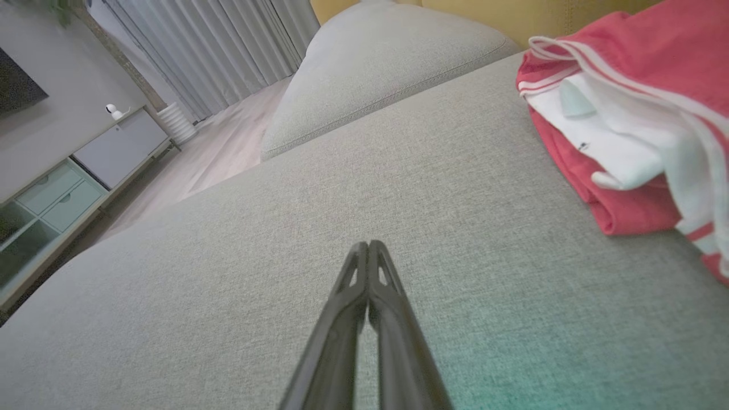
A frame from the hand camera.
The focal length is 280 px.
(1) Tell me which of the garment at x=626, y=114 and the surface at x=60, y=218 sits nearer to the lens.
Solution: The garment at x=626, y=114
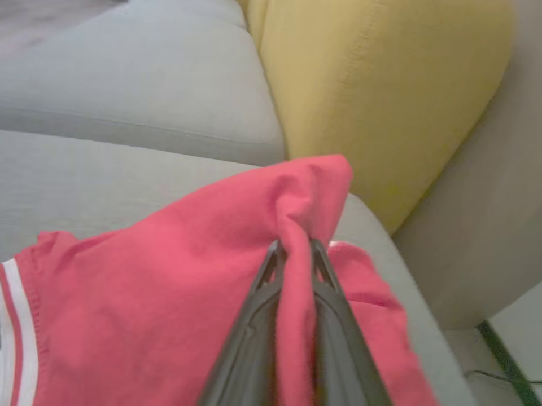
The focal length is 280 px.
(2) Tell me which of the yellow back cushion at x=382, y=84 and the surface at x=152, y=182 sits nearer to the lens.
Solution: The surface at x=152, y=182
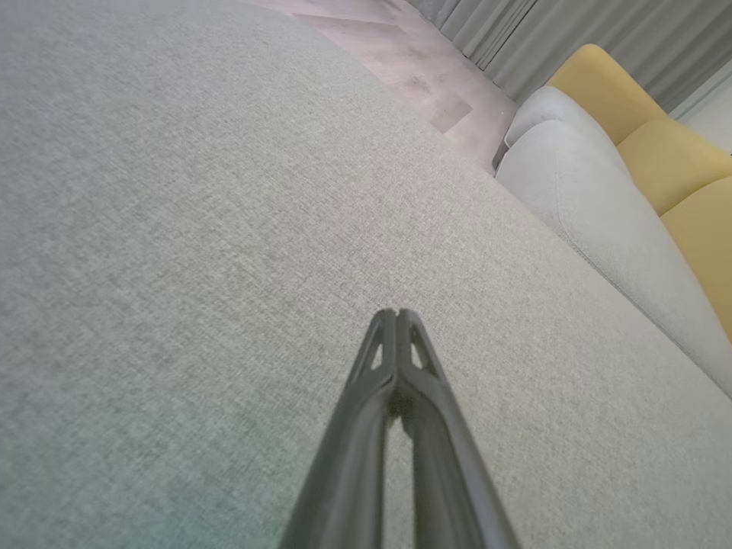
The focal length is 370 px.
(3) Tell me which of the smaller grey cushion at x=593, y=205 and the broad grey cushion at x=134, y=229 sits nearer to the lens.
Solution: The broad grey cushion
